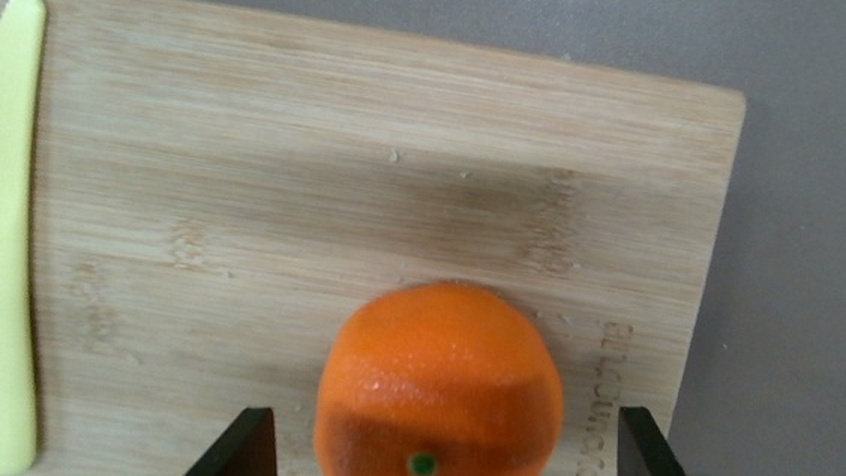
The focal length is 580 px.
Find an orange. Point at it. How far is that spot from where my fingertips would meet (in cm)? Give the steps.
Where the fingertips would meet: at (448, 420), depth: about 16.4 cm
Orange: at (441, 410), depth: about 15.1 cm
Forward = object depth - fingertip depth = 15.1 - 16.4 = -1.3 cm
Right of the fingertips: about -0.1 cm
Down from the fingertips: about -0.8 cm
Total distance = sqrt(forward^2 + right^2 + down^2) = sqrt((-1.3)^2 + (-0.1)^2 + (-0.8)^2) = 1.5 cm
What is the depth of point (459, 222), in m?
0.197
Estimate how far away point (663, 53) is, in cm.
19.9
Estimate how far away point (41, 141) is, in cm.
19.4
